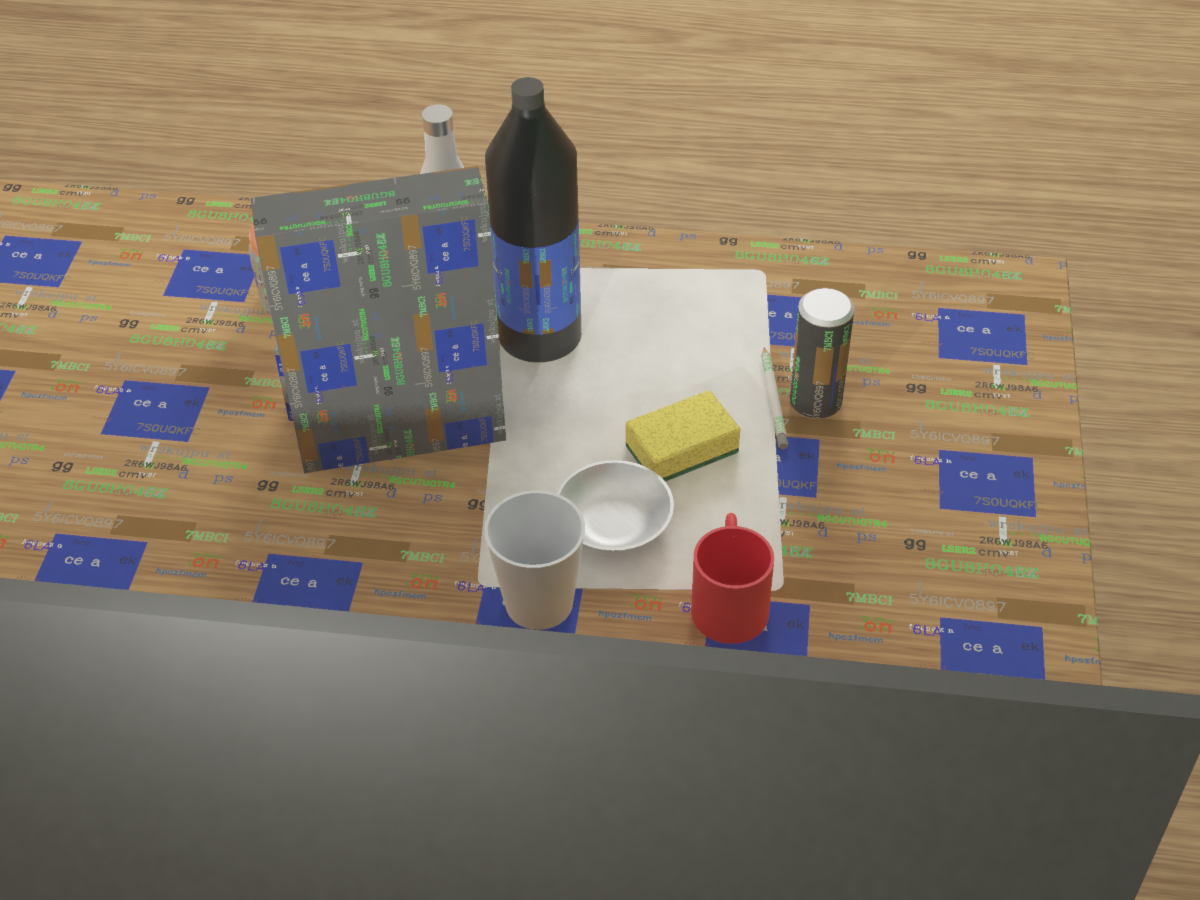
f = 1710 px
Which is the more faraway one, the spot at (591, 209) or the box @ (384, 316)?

The spot at (591, 209).

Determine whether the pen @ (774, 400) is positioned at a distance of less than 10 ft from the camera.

Yes.

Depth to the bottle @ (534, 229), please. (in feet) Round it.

About 5 ft.

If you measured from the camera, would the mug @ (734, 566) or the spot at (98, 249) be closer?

The mug @ (734, 566).

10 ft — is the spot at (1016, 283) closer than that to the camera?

Yes.

